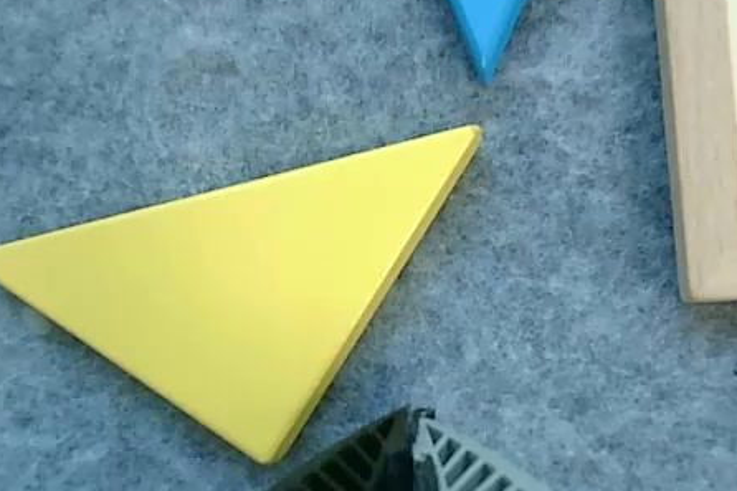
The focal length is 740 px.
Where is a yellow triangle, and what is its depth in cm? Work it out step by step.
Location: (238, 283)
Edges: (223, 189), (289, 445)
Apparent size = sqrt((289 - 223)**2 + (445 - 189)**2) = 264 px
Real size ~ 4.4 cm
Depth = focal length * real size / apparent size = 740 * 4.4 / 264 = 12.3 cm
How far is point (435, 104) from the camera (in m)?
0.132
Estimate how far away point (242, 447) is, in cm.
12.2
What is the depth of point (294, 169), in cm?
13.4
